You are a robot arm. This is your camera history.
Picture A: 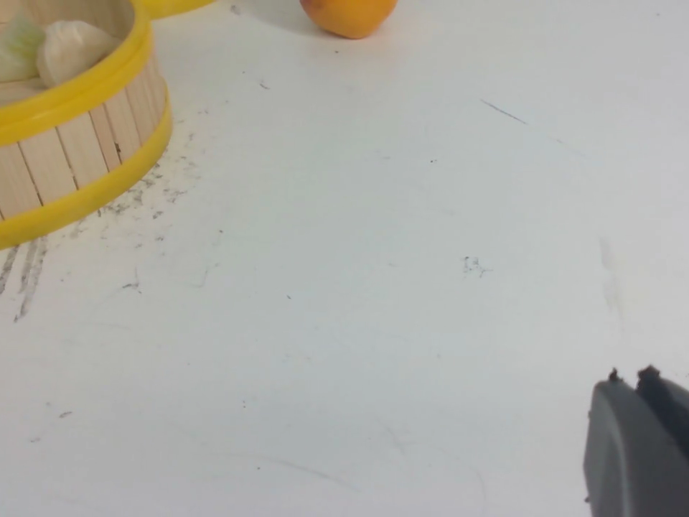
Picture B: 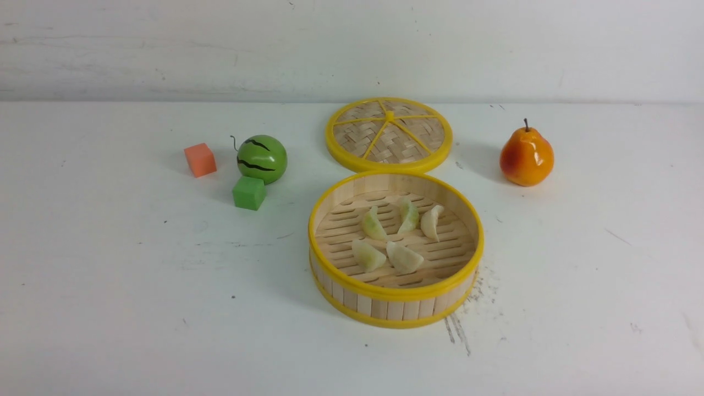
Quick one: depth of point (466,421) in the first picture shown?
251 millimeters.
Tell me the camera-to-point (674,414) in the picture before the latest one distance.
93 millimeters.
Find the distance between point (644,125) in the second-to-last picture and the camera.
414 millimeters.
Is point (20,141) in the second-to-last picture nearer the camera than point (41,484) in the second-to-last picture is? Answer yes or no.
No.
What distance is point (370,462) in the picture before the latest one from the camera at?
239 millimeters.
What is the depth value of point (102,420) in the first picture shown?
256 millimeters.
